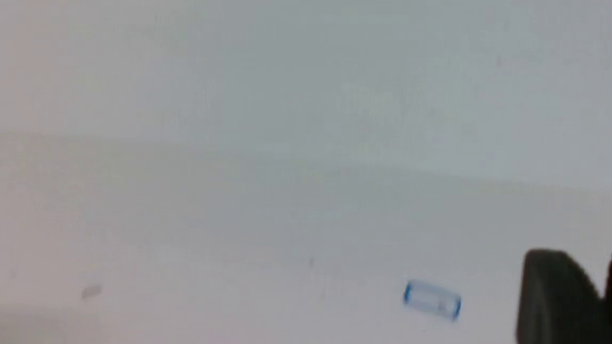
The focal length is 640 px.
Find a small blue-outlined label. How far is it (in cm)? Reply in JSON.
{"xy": [432, 299], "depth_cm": 42.7}
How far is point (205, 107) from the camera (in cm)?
55.1
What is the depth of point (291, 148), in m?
0.558
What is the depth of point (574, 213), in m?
0.534
